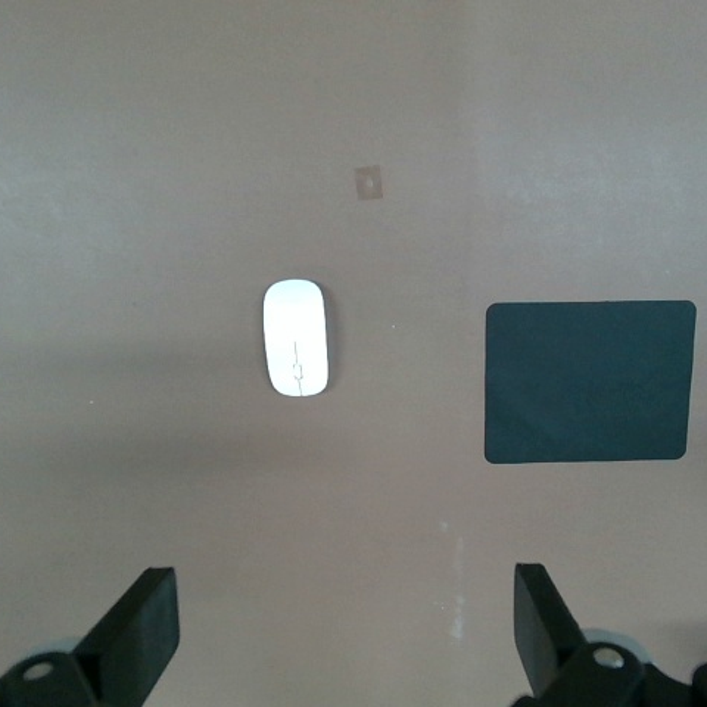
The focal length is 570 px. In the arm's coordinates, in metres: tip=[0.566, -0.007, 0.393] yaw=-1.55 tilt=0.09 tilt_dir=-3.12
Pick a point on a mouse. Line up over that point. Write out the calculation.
Mouse: at (293, 305)
Spot straight below the gripper: (373, 349)
Gap right in the image ≈ -0.073 m
Gap up in the image ≈ 0.046 m
Image right, in the arm's axes = (cos(yaw), sin(yaw)) = (cos(-1.55), sin(-1.55)) = (0.021, -1.000)
Image up, in the arm's axes = (-sin(yaw), cos(yaw)) = (1.000, 0.021)
Move = gap right · image right + gap up · image up = -0.073 · (0.021, -1.000) + 0.046 · (1.000, 0.021) = (0.044, 0.074) m
Goal = tip + move = (0.566, -0.007) + (0.044, 0.074) = (0.610, 0.067) m
Length of the move = √(0.044² + 0.074²) = 0.086 m
Lined up to begin with (within 0.02 m)? 0.086 ≥ 0.02, so no
